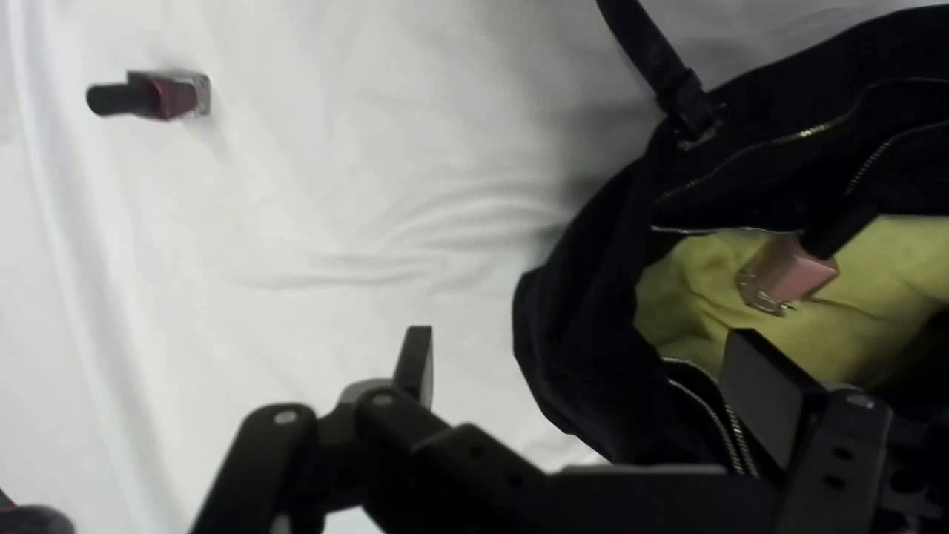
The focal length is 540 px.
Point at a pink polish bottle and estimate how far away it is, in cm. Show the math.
Pixel: (796, 271)
Edges: (795, 234), (830, 282)
Size in pixels = √((830 - 795)² + (282 - 234)²) = 59 px
Real size ≈ 3.1 cm
Depth = focal length · real size / size in pixels = 540 · 3.1 / 59 = 28.4 cm
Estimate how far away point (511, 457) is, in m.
0.090
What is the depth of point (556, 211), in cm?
35.5
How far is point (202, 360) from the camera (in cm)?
45.3
